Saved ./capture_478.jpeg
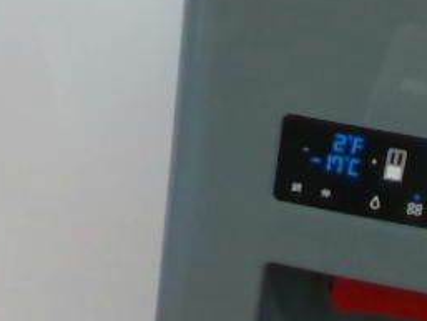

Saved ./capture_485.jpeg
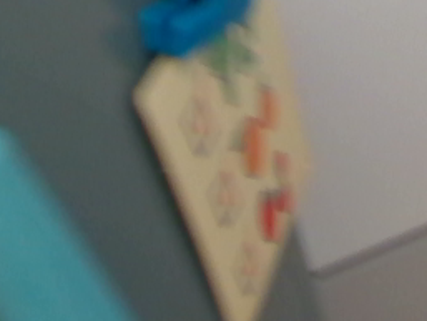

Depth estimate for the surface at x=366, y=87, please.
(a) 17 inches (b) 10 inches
a
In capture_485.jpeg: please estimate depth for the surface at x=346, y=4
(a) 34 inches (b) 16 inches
b
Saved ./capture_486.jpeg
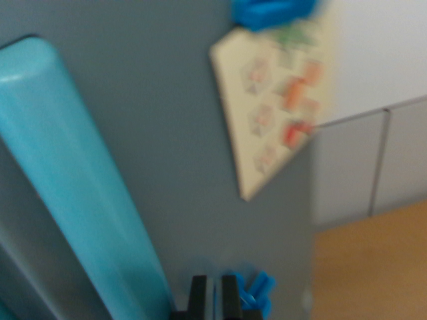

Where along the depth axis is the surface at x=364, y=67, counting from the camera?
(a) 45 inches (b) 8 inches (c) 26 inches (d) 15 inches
d
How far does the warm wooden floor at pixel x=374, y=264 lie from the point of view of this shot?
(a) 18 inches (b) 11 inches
a
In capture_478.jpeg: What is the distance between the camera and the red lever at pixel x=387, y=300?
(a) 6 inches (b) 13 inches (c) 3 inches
b
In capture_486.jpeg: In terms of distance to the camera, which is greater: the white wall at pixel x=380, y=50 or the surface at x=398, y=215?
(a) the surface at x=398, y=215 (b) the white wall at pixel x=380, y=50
a
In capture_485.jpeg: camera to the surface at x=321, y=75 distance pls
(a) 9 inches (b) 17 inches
b
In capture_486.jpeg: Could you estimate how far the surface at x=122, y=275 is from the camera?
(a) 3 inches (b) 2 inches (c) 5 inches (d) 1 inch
c
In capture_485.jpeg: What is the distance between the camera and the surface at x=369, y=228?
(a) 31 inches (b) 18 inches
b
